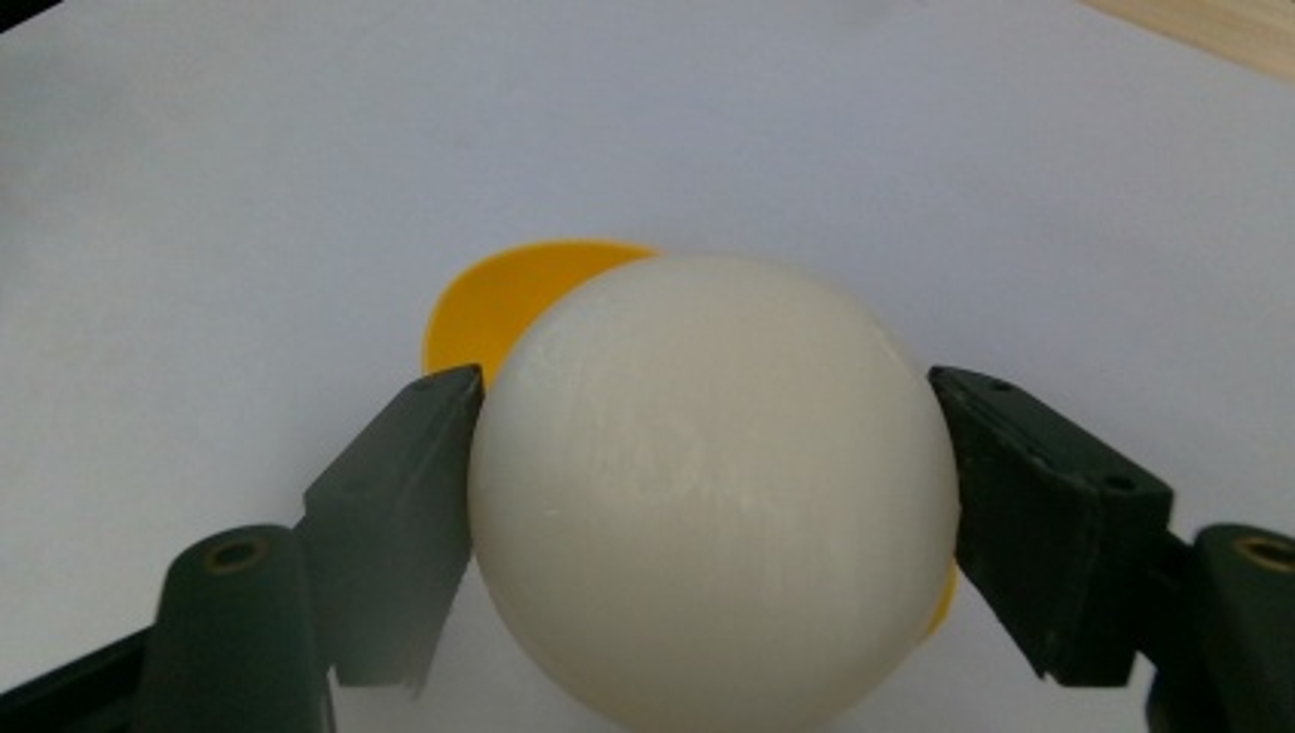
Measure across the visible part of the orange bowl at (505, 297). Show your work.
Actual size: about 5.1 cm
Opposite edges: (424, 369), (590, 239)
Size in the image = sqrt((590 - 424)^2 + (369 - 239)^2) = 211 px
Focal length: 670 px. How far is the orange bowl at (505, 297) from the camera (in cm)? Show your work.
Depth = focal length * actual size / size in the image = 670 * 5.1 / 211 = 16.2 cm
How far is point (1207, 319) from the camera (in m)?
0.197
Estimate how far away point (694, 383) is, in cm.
7.2
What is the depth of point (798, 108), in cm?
25.1
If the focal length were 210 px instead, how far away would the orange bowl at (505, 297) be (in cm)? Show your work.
Depth = focal length * actual size / size in the image = 210 * 5.1 / 211 = 5.1 cm
